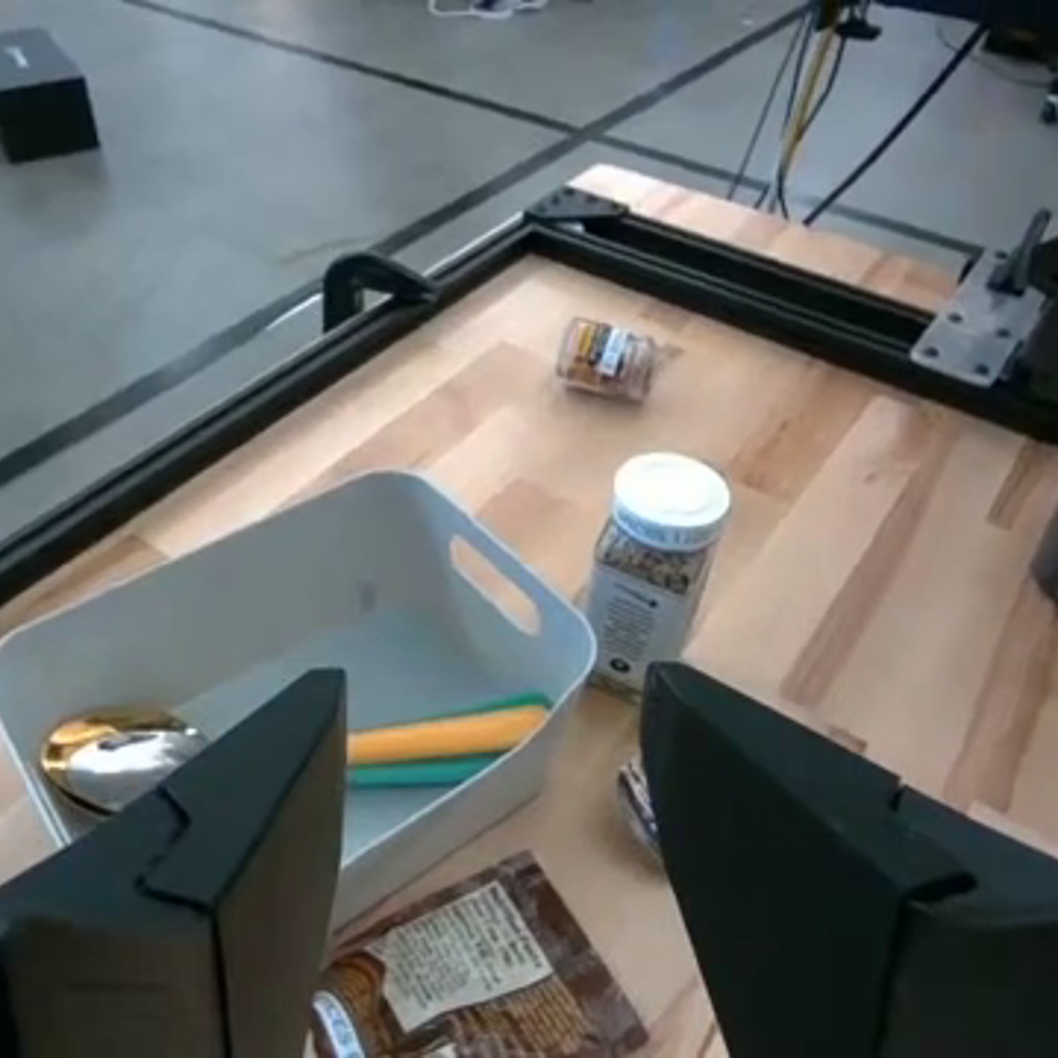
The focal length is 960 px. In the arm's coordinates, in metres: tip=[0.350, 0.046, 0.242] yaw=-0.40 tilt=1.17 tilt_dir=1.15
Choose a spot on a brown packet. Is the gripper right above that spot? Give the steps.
Brown packet: at (471, 980)
Going straight down, the gripper lands: below the image
Offset right in the image ≈ 0.016 m
Offset up in the image ≈ 0.069 m
Image right, in the arm's axes = (cos(yaw), sin(yaw)) = (cos(-0.40), sin(-0.40)) = (0.921, -0.389)
Image up, in the arm's axes = (-sin(yaw), cos(yaw)) = (0.389, 0.921)
Move = offset right * image right + offset up * image up = 0.016 * (0.921, -0.389) + 0.069 * (0.389, 0.921) = (0.042, 0.057) m
Target = tip + move = (0.350, 0.046) + (0.042, 0.057) = (0.392, 0.103) m
Length of the move = sqrt(0.042^2 + 0.057^2) = 0.071 m
Lined up (within 0.02 m)? 0.071 >= 0.02, so no
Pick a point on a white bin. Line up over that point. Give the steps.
White bin: at (333, 589)
Going straight down, the gripper lands: below the image
Offset right in the image ≈ -0.040 m
Offset up in the image ≈ 0.236 m
Image right, in the arm's axes = (cos(yaw), sin(yaw)) = (cos(-0.40), sin(-0.40)) = (0.921, -0.389)
Image up, in the arm's axes = (-sin(yaw), cos(yaw)) = (0.389, 0.921)
Move = offset right * image right + offset up * image up = -0.040 * (0.921, -0.389) + 0.236 * (0.389, 0.921) = (0.055, 0.233) m
Target = tip + move = (0.350, 0.046) + (0.055, 0.233) = (0.405, 0.279) m
Length of the move = sqrt(0.055^2 + 0.233^2) = 0.239 m
Lined up to begin with (within 0.02 m)? 0.239 >= 0.02, so no
